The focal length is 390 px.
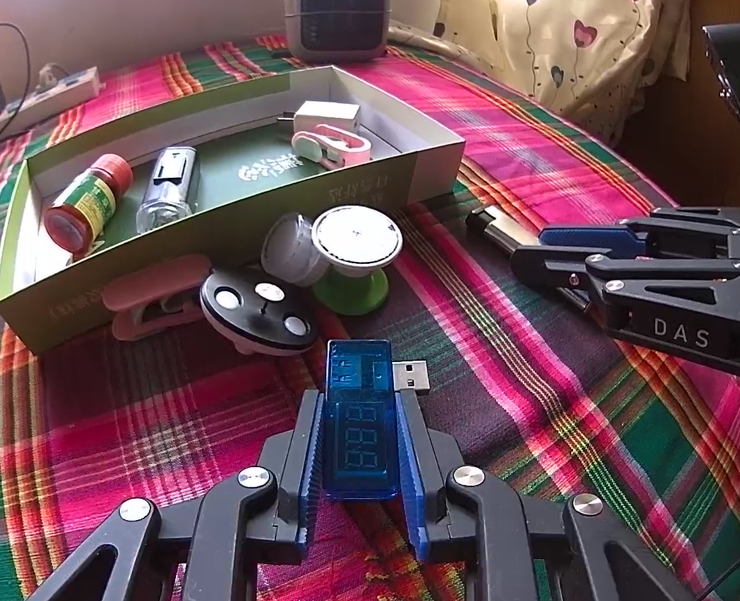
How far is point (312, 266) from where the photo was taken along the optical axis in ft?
0.497

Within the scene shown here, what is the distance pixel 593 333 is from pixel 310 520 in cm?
15.4

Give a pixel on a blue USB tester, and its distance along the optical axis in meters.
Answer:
[361, 428], 0.113 meters

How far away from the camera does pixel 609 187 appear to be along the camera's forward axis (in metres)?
0.267

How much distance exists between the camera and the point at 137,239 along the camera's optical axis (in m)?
0.127

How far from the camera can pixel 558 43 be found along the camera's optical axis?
470 mm

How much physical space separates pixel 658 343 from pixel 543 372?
56 mm

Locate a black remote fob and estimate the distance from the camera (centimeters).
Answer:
(261,310), 13.5 centimeters

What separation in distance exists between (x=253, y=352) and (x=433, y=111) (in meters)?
0.270

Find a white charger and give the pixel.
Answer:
[325, 116]

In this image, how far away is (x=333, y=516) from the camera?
0.109m

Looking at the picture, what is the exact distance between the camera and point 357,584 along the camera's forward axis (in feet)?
0.313

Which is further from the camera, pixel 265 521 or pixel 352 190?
pixel 352 190

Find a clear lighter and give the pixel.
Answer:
[169,189]

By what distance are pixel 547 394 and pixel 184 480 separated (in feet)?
0.453

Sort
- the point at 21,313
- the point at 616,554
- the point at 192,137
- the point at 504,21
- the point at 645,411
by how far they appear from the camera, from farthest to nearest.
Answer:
the point at 504,21
the point at 192,137
the point at 645,411
the point at 21,313
the point at 616,554

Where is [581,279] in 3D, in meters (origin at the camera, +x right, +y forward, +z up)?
(0.089, 0.148, 0.009)

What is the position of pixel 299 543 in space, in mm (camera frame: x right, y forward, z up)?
(-13, 64, -47)

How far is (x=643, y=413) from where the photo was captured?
0.140 meters

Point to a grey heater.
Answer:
[338,7]

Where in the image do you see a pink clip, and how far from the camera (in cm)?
(153, 294), 12.9 cm

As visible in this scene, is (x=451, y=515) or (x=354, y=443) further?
(x=354, y=443)

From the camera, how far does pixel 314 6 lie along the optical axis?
0.337m
